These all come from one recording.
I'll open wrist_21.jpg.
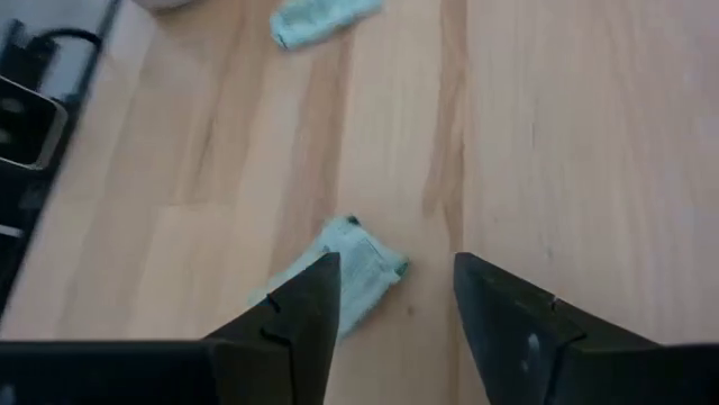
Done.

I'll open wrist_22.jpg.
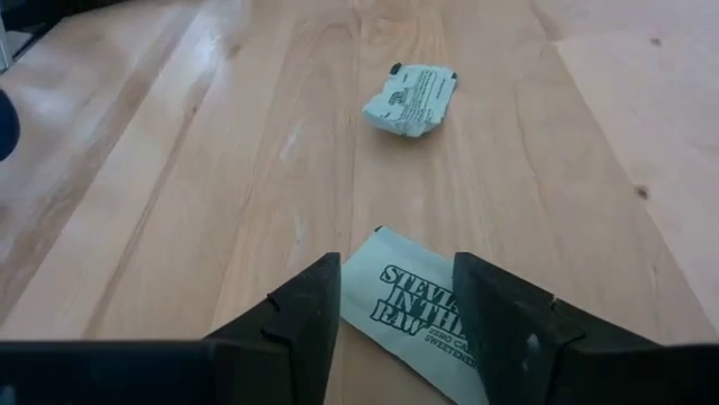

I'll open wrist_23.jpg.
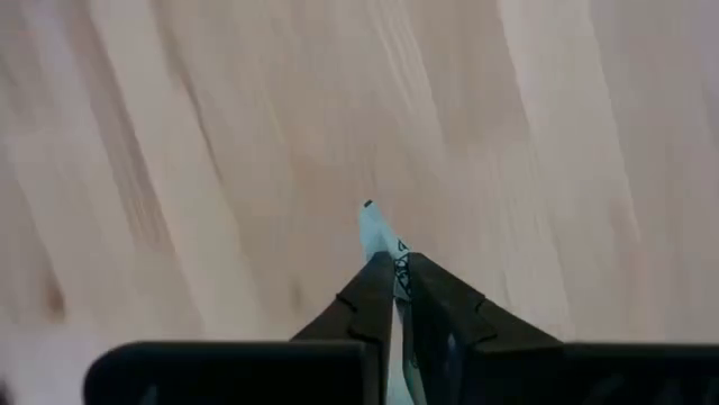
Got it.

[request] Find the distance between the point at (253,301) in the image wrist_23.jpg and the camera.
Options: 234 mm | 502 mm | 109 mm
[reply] 234 mm
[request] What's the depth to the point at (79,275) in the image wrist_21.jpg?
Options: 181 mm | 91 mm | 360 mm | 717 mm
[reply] 181 mm
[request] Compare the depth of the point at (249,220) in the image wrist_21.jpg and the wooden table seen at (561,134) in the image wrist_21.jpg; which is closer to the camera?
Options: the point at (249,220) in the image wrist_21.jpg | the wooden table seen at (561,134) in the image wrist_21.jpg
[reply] the wooden table seen at (561,134) in the image wrist_21.jpg
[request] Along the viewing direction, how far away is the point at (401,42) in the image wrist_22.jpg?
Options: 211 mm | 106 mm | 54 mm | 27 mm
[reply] 211 mm
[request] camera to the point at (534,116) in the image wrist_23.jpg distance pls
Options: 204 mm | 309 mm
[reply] 204 mm
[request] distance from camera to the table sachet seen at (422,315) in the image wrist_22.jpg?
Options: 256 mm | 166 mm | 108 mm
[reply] 108 mm
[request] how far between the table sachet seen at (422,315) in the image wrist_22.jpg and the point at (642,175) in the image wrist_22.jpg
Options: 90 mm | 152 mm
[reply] 90 mm
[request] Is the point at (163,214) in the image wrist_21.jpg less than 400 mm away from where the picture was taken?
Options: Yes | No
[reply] Yes
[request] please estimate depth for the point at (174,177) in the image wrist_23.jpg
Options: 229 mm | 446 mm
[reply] 229 mm
